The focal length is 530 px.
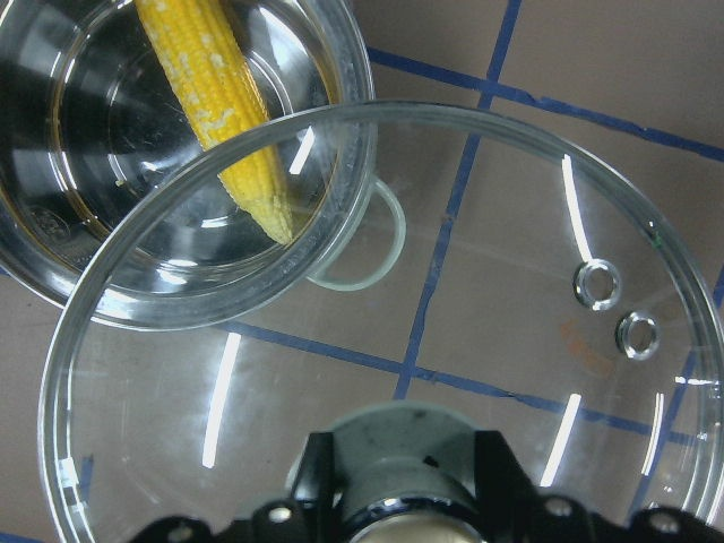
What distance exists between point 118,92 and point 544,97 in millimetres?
314

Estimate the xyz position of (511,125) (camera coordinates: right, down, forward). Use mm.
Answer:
(51, -50, 181)

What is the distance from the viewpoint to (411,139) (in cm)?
41.4

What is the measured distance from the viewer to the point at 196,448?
413 millimetres

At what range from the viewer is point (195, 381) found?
41.8 centimetres

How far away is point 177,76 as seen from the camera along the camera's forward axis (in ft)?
1.03

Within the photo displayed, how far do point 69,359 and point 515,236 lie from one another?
0.34 m

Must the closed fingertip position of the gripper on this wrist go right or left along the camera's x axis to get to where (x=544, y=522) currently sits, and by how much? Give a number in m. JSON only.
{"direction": "right", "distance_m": 0.025}

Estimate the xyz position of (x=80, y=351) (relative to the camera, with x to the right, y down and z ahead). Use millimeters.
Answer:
(-94, 26, 174)

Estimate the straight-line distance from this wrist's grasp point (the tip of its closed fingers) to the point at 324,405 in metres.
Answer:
0.29

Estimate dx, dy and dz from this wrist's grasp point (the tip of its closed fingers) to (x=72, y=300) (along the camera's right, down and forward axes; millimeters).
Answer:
(-106, -48, 10)

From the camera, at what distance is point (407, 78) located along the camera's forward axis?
40.5cm

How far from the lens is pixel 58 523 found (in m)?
0.17

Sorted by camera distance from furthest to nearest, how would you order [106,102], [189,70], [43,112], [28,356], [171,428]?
[28,356], [171,428], [106,102], [43,112], [189,70]

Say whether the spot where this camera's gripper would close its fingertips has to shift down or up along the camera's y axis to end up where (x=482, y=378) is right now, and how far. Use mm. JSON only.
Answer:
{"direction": "down", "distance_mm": 32}

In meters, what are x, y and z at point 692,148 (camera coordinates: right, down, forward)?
(0.261, -0.098, 0.416)

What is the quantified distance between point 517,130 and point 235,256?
226 mm

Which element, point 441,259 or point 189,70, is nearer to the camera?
point 189,70

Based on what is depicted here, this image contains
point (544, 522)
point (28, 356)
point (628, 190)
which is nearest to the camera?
point (544, 522)

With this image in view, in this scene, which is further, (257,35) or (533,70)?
(533,70)

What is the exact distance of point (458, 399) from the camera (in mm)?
446

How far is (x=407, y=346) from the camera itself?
1.436ft

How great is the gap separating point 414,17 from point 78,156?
0.26 metres

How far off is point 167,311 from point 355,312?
0.17 metres

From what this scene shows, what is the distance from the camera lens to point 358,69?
28.0 centimetres

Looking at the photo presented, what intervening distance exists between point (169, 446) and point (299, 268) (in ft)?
0.67

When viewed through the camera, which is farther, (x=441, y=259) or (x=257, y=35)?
(x=441, y=259)
